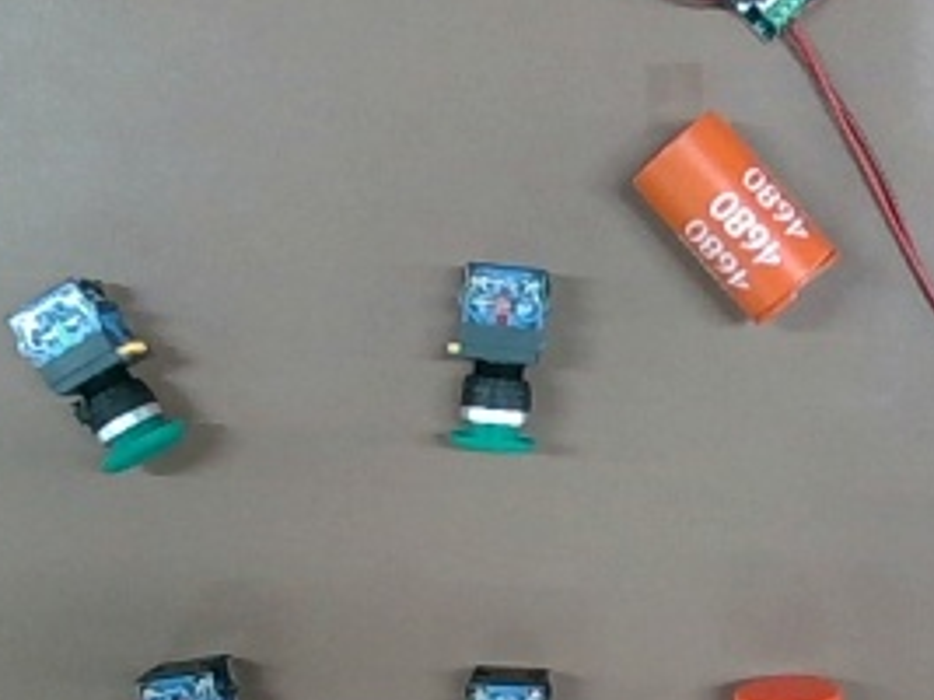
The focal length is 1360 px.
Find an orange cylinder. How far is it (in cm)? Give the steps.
Pixel: (708, 183)
Endpoints: (670, 141), (799, 293)
Span in pixels = √((799 − 670)² + (293 − 141)²) = 199 px
True span ≈ 7.9 cm
Depth = focal length × true span ÷ span in pixels = 1360 × 7.9 ÷ 199 = 54.0 cm
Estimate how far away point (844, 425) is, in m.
0.59
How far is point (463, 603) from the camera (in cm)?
60.4
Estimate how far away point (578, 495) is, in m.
0.60
